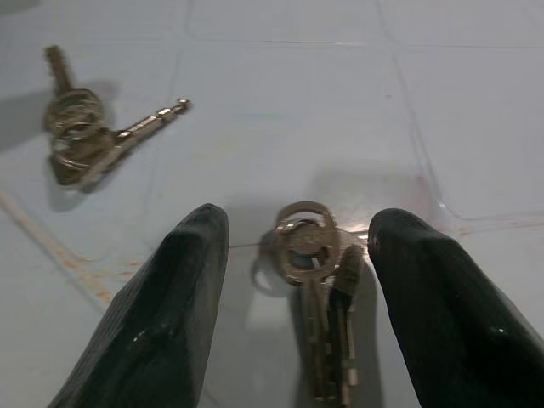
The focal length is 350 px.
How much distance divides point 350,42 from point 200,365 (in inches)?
6.86

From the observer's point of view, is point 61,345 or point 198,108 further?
point 198,108

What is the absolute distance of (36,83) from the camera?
13.9 cm

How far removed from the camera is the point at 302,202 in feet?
0.401

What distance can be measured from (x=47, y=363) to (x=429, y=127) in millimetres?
164

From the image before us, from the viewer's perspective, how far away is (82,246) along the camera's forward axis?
0.354 ft

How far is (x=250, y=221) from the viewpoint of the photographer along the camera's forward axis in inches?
4.62

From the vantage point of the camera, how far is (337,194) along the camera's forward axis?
12.7 centimetres

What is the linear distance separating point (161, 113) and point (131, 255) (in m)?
0.061

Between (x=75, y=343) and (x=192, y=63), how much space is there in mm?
124

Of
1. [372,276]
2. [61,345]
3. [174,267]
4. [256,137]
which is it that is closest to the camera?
[174,267]

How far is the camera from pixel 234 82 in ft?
0.512

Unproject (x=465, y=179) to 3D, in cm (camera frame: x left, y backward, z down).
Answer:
(-8.0, -14.0, -0.9)

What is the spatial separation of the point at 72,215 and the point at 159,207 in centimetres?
2.8

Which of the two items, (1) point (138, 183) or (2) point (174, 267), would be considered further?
(1) point (138, 183)

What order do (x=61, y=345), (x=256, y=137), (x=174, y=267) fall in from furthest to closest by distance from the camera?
(x=256, y=137) > (x=61, y=345) > (x=174, y=267)

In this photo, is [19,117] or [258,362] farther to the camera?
[19,117]

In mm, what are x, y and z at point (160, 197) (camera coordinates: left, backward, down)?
(38, -119, -1)

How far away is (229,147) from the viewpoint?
0.443 ft

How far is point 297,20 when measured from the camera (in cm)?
19.1

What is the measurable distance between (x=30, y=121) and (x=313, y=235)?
0.114 m

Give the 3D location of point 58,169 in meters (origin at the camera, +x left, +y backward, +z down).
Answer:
(0.074, -0.119, -0.011)

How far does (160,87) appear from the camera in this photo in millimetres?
148
